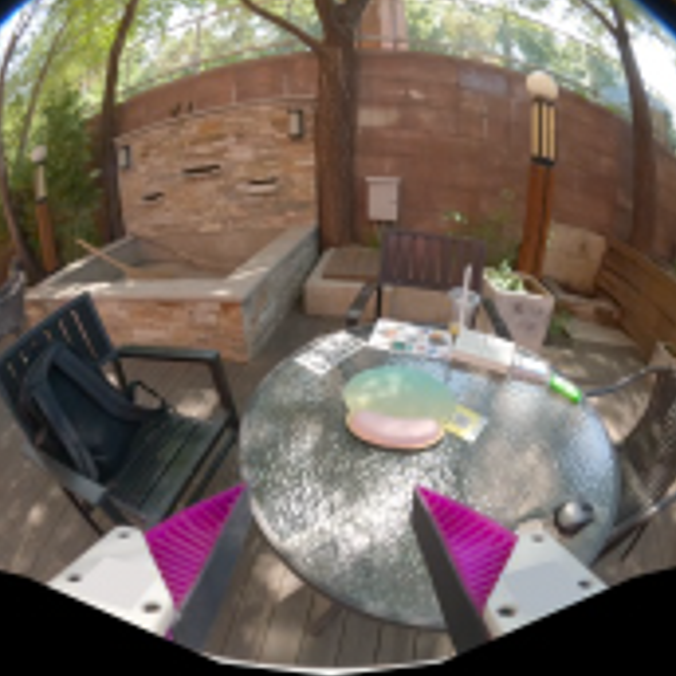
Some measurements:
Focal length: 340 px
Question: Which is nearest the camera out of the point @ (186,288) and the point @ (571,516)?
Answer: the point @ (571,516)

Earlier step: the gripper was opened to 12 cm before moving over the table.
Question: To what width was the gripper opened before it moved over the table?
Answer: The gripper was opened to 12 cm.

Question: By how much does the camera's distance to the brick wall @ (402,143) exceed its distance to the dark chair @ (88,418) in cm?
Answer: 227 centimetres

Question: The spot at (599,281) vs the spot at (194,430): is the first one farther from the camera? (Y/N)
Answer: Y

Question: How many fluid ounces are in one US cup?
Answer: 8 fluid ounces

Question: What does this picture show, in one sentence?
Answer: A gripper with two magenta-and-black fingers faces a round glass table holding several items on an outdoor patio.

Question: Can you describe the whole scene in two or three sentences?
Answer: A round textured-glass table stands on a wooden deck with dark chairs around it, and a black backpack rests on the chair at the left. On the table are a rounded green-and-pink object, some papers, a cup with a straw and a small dark rounded object. Behind it are a stone-faced basin, a tall reddish-brown wall, trees and lamp posts.

